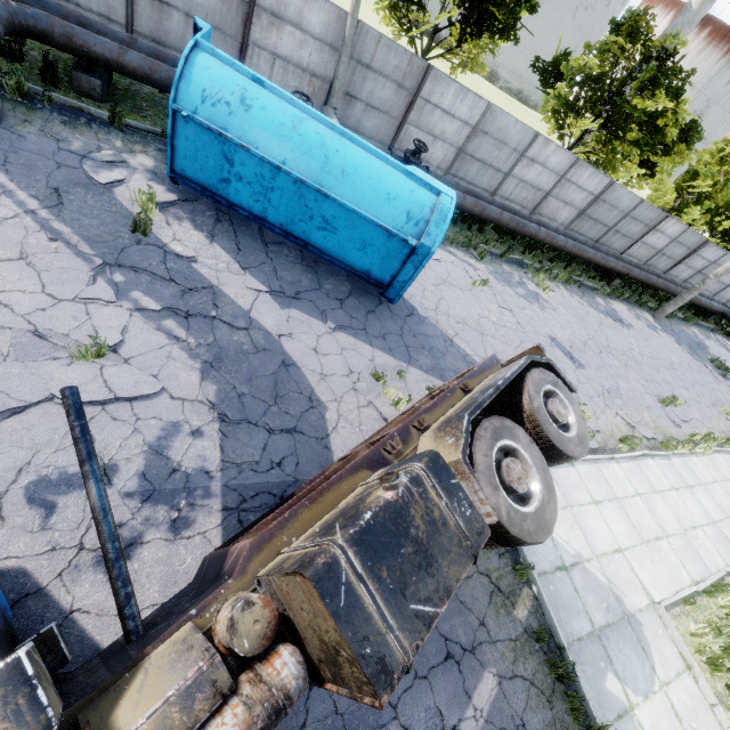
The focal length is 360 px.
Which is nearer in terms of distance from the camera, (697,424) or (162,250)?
(162,250)

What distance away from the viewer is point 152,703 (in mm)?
1842

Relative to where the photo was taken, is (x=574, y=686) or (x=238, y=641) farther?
(x=574, y=686)

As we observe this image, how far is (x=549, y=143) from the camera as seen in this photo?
623 inches

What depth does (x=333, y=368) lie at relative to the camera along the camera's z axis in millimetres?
7188

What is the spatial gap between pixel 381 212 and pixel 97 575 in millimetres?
7097

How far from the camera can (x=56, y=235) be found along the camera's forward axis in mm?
6113

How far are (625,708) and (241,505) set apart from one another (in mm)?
6732

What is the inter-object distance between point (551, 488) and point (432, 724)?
331 centimetres

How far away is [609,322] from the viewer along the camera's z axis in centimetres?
1656

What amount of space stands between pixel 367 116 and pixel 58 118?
9.43 meters

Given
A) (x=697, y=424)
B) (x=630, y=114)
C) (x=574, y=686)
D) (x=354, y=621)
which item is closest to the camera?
(x=354, y=621)

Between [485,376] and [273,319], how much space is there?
13.6ft

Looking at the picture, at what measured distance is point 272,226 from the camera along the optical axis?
7938 mm

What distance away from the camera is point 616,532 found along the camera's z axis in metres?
8.09

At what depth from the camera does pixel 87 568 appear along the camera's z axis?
388 cm

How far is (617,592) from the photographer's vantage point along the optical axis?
23.1ft

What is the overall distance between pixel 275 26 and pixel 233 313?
9.89m

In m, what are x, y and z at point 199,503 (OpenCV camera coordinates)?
(-2.14, 1.79, 4.71)

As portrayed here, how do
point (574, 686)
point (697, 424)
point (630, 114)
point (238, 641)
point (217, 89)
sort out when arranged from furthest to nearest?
1. point (630, 114)
2. point (697, 424)
3. point (217, 89)
4. point (574, 686)
5. point (238, 641)

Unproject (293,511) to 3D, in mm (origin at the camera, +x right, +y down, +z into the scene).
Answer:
(-572, 1176, 2930)

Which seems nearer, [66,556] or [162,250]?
[66,556]

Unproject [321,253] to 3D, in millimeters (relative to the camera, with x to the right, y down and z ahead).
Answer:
(-982, -2487, 8164)
